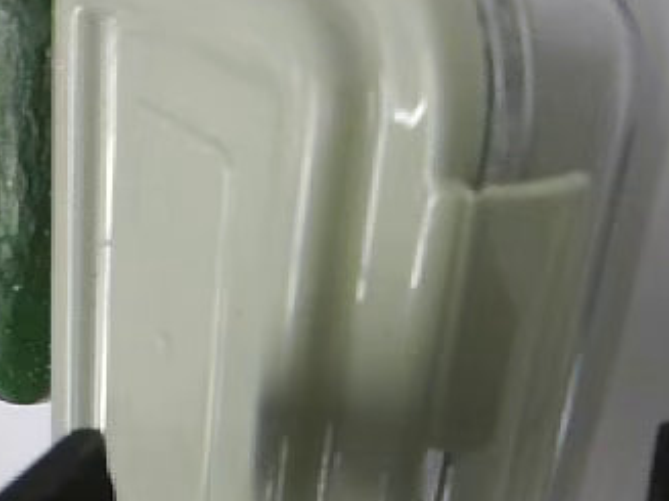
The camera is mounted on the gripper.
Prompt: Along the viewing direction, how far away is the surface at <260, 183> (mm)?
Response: About 129 millimeters.

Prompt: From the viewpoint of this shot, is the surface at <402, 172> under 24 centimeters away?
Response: Yes.

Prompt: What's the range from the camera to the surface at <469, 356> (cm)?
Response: About 12.0 centimeters.

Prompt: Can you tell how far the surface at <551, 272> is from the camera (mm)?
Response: About 123 millimeters.

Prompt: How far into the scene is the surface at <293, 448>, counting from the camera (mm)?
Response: About 131 millimeters.

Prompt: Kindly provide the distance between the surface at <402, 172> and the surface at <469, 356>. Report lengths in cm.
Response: About 2.4 centimeters.

